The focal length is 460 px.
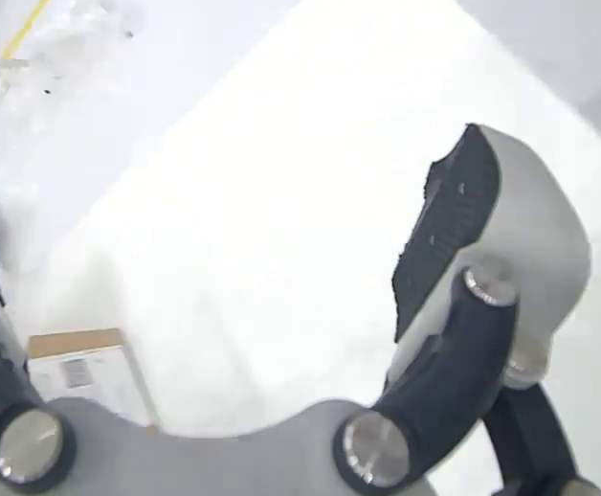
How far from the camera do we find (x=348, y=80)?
1.125ft

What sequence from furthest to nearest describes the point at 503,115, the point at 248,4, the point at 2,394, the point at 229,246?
the point at 248,4
the point at 229,246
the point at 503,115
the point at 2,394

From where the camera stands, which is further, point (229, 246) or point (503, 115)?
point (229, 246)

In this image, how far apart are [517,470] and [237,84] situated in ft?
1.23

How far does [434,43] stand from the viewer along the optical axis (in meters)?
0.31

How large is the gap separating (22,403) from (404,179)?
0.29 metres

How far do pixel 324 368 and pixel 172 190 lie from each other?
0.702ft

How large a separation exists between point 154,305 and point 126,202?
116mm

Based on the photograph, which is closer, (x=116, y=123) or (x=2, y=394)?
(x=2, y=394)

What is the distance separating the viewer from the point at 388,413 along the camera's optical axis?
0.07 metres

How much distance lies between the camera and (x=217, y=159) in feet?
1.34

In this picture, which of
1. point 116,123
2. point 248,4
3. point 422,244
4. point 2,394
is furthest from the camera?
point 116,123

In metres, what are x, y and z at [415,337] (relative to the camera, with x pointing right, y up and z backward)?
(0.018, -0.014, -0.083)

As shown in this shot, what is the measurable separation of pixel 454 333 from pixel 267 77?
0.35 m

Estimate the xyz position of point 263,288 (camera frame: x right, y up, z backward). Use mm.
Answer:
(-32, -32, -378)

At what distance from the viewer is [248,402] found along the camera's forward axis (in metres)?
0.38

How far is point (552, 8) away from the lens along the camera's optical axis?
0.81 m

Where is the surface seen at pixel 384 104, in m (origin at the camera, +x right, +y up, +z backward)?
(0.060, 0.101, -0.328)

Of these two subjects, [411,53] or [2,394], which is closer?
[2,394]

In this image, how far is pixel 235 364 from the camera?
1.279ft

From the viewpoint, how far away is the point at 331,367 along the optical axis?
34.8cm

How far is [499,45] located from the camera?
0.953 feet

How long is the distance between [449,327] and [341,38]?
1.062ft
